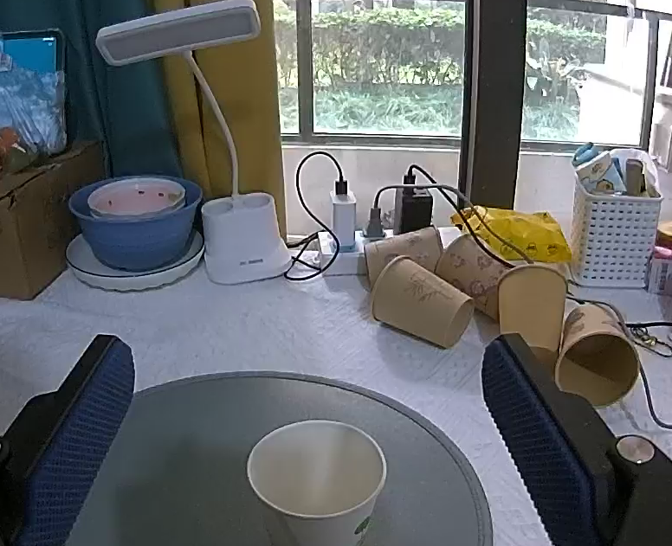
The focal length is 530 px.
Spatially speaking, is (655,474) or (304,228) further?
(304,228)

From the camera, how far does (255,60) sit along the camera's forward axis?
57.6 centimetres

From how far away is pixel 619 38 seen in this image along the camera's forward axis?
1.998 meters

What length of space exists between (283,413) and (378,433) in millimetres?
78

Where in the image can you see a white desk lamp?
(229, 235)

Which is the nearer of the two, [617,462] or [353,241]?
[617,462]

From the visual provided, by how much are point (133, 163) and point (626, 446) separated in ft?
2.290

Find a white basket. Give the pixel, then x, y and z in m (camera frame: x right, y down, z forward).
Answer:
(615, 235), at (0.326, -0.034, 0.561)

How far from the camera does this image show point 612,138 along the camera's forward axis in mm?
2210

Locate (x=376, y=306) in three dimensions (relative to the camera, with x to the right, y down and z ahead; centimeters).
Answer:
(4.0, 3.4, 52.7)

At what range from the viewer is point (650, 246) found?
55.5 centimetres

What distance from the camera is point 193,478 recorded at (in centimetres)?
35.2

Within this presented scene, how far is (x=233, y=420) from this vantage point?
1.344 ft

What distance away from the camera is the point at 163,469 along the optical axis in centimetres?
35.7

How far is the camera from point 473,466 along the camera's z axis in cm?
36.9

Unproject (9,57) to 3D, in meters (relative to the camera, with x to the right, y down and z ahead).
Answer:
(-0.414, -0.260, 0.539)

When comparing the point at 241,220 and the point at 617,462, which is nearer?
the point at 617,462

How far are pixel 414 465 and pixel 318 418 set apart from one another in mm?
89

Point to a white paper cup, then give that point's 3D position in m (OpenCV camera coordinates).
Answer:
(318, 499), at (-0.010, 0.142, 0.311)

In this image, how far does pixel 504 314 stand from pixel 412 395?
4.47 inches
